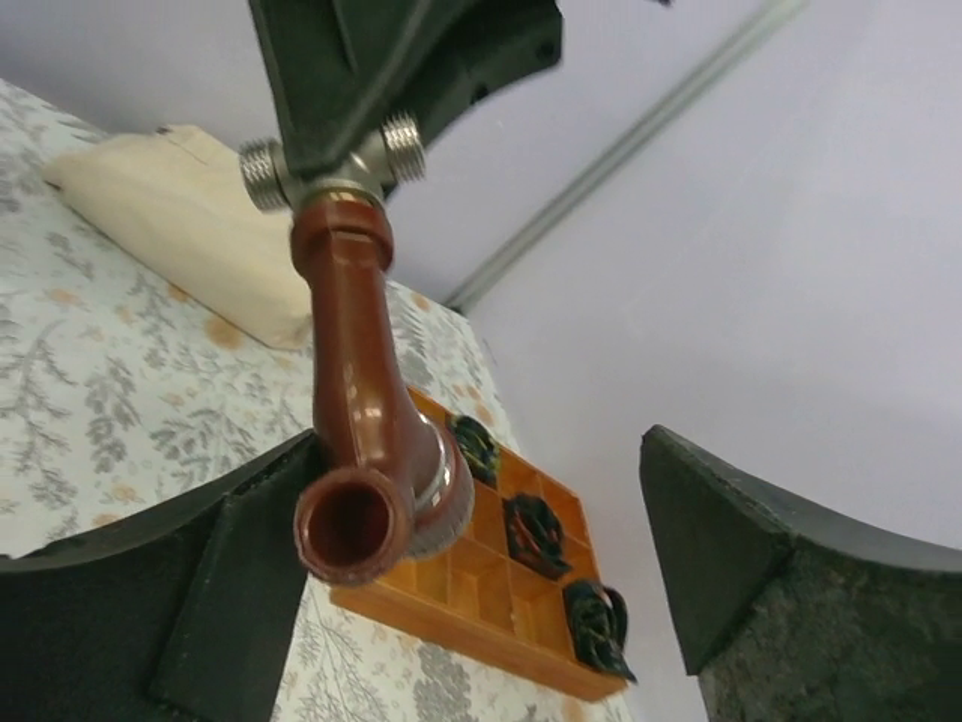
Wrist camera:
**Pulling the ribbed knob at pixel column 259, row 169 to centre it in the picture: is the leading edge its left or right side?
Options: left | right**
right

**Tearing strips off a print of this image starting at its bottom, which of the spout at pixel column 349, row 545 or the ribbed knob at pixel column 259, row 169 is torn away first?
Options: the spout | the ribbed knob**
the spout

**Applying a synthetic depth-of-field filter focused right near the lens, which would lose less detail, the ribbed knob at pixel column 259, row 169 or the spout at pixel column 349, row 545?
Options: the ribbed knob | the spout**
the spout

